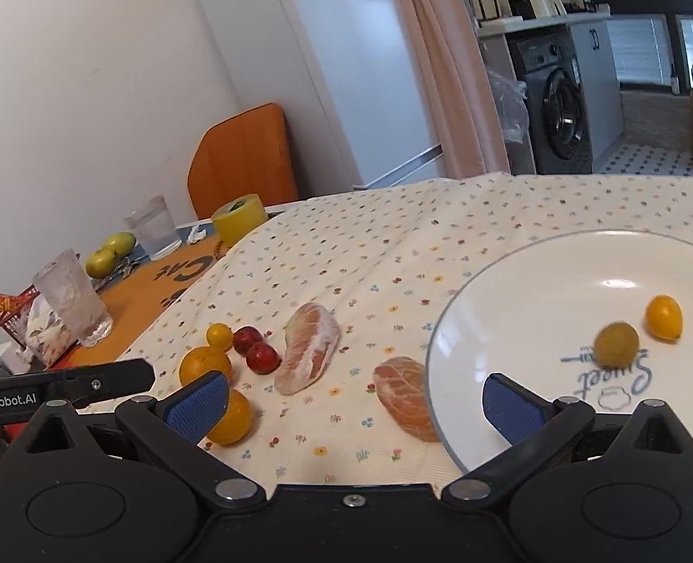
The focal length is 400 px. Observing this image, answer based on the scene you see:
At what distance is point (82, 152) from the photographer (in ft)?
3.40

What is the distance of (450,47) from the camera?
1.01m

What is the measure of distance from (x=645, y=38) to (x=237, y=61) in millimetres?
2379

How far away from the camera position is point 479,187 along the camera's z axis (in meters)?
0.44

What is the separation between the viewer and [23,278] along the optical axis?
0.99m

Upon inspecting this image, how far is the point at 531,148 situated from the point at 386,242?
1.32 m

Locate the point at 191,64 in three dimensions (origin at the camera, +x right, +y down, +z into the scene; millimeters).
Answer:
(-542, -755, 1160)

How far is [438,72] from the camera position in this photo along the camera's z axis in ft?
3.42

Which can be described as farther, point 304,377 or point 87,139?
point 87,139

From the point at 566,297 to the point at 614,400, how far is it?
0.269 feet

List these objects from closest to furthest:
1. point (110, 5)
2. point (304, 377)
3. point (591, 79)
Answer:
1. point (304, 377)
2. point (110, 5)
3. point (591, 79)

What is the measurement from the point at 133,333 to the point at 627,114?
9.102 ft

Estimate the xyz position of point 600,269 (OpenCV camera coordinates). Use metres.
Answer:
(0.168, -0.008, 0.226)

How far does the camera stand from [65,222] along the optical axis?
1049mm

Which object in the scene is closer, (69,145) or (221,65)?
(69,145)

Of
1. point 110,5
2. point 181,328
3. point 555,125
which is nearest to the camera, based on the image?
point 181,328

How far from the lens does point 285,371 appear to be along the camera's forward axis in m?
0.27

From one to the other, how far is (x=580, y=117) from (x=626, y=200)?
5.596ft

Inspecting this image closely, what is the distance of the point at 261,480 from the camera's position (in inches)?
8.42

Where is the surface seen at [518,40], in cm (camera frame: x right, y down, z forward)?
(66.5, -94.1, 123.3)

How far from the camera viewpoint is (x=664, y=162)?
1676mm

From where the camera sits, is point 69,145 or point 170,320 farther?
point 69,145

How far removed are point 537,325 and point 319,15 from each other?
3.083ft
